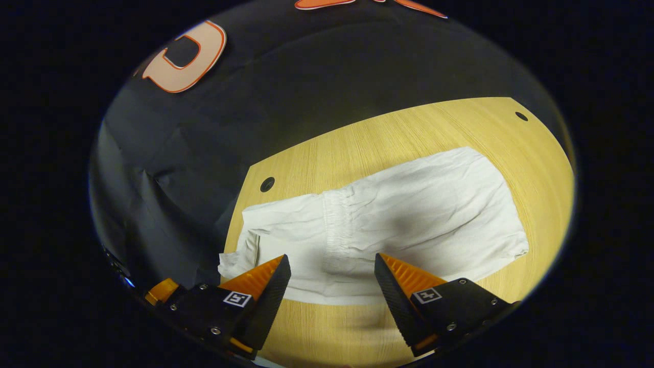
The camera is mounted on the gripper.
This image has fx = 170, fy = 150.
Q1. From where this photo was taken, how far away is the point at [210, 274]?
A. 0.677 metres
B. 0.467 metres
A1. B

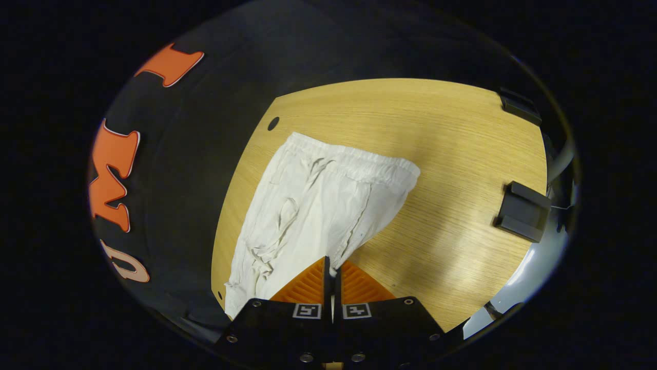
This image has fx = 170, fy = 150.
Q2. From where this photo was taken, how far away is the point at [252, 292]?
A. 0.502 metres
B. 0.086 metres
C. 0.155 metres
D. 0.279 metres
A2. D

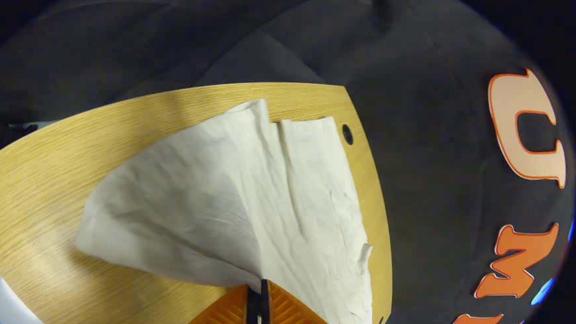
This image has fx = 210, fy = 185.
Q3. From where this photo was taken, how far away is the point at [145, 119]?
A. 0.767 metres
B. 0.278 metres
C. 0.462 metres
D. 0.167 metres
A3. D

